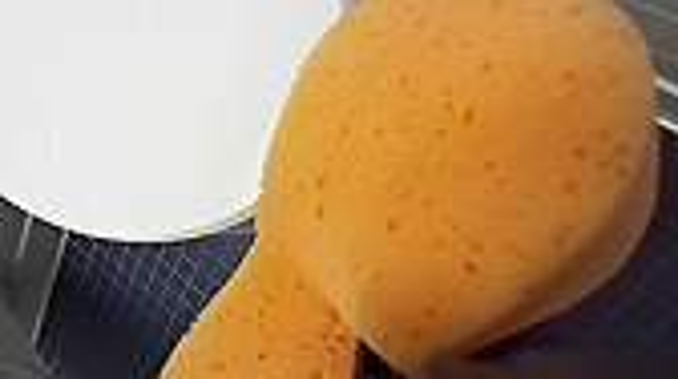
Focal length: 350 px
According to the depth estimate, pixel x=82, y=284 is 39.9 in from the camera.
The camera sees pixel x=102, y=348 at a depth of 39.9 in.
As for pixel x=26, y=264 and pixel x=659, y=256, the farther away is pixel x=26, y=264.
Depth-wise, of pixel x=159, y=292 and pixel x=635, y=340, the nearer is pixel x=635, y=340.
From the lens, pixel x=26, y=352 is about 33.8 in away.
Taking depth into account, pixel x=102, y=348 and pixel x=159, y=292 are 12.5 in apart.
